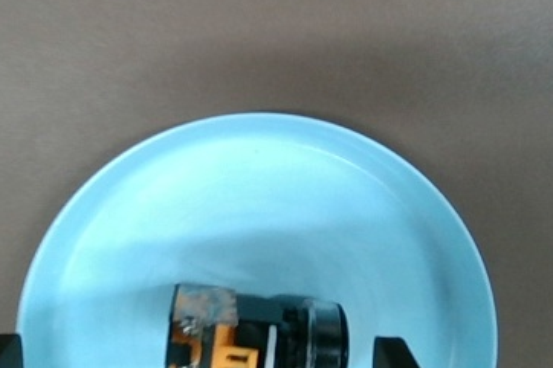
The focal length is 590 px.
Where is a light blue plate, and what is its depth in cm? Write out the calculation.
Position in the image: (252, 203)
Endpoints: (20, 309), (492, 309)
Apparent size = 492 - 20 = 472 px
True size: about 18.3 cm
Distance from the camera = focal length * true size / apparent size = 590 * 18.3 / 472 = 22.9 cm
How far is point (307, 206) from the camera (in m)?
0.239
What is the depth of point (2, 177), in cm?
24.2
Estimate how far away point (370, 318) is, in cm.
24.5
